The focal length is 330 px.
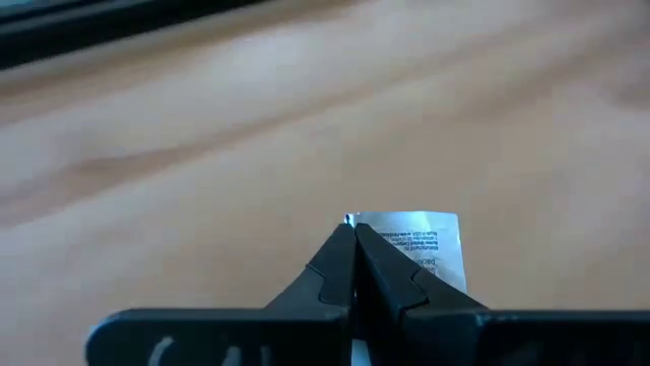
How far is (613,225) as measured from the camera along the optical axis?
0.586 ft

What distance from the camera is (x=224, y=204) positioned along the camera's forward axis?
0.161m

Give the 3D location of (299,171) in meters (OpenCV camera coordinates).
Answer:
(-0.015, -0.008, 0.173)

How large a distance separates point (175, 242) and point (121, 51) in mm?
125

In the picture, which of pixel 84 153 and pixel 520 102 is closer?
pixel 84 153

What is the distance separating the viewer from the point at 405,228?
108mm

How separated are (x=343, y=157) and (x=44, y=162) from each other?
0.491 ft

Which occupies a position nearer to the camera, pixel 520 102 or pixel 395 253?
pixel 395 253

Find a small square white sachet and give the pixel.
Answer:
[421,244]

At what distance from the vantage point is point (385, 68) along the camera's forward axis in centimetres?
20.8

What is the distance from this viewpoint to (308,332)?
0.035 meters

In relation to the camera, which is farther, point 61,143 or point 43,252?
point 61,143

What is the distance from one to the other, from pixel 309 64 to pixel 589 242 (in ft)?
0.609

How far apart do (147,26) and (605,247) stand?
0.951ft

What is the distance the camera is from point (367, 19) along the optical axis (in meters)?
0.224

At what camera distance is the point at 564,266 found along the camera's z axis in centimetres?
16.6

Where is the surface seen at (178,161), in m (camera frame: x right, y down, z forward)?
(-0.076, -0.013, 0.168)

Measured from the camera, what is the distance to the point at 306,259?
154mm
